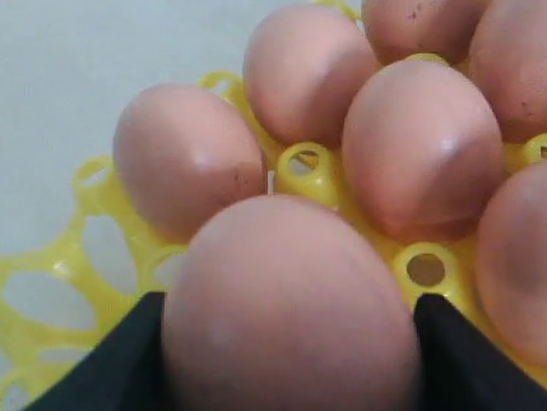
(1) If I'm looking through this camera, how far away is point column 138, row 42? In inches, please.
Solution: roughly 12.1 in
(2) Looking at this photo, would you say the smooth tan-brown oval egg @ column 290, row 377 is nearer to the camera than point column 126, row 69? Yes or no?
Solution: yes
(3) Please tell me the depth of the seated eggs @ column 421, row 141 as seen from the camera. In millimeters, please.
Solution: roughly 149 mm
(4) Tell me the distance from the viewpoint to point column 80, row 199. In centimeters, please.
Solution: roughly 20.1 cm
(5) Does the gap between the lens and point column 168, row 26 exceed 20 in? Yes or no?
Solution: no
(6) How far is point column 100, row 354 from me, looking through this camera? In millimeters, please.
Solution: roughly 95 mm
